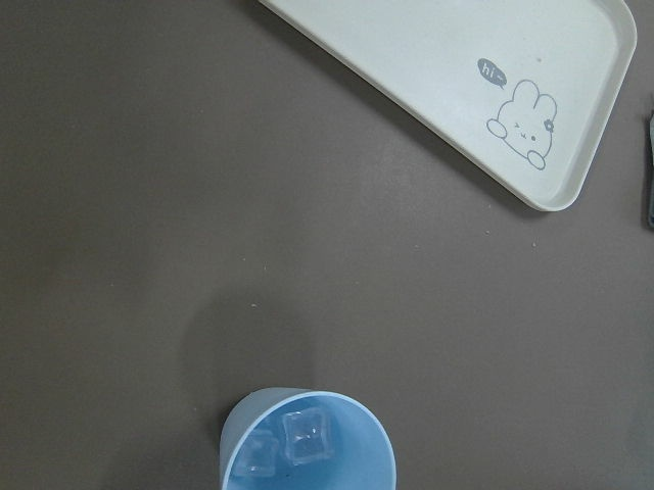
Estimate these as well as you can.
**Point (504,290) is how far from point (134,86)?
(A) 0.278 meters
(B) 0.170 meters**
A

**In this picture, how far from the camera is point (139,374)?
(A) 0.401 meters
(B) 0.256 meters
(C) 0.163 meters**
B

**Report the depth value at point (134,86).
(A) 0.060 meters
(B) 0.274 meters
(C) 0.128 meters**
B

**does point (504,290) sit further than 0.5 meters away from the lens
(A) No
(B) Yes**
A

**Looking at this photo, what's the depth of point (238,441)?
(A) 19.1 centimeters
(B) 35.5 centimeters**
A

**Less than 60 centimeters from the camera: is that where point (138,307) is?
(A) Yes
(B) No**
A

